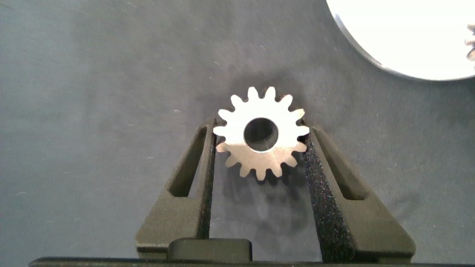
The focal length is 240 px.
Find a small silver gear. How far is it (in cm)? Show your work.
Position in the image: (260, 110)
Edge pixels: (252, 86), (268, 168)
Span in the image = sqrt((268 - 252)^2 + (168 - 86)^2) = 84 px
True span: about 3.8 cm
Distance = focal length * true span / span in the image = 240 * 3.8 / 84 = 10.9 cm
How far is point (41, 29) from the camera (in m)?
0.14
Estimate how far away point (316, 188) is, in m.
0.10
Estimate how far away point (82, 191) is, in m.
0.15
